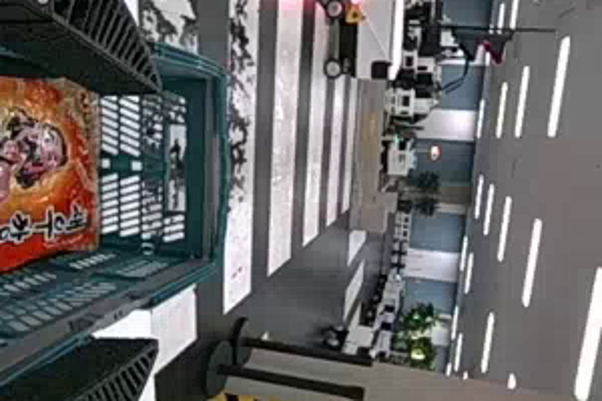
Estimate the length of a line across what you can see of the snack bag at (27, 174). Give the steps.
Actual span ≈ 14.7 cm
Opposite edges: (26, 80), (28, 260)
Span in the image = sqrt((28 - 26)^2 + (260 - 80)^2) = 180 px
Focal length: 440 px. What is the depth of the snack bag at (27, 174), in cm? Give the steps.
Depth = focal length * actual span / span in the image = 440 * 14.7 / 180 = 35.9 cm
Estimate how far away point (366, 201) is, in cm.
718.9
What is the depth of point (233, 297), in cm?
273.3
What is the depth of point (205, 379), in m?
2.424
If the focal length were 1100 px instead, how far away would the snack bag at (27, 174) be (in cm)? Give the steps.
Depth = focal length * actual span / span in the image = 1100 * 14.7 / 180 = 89.8 cm
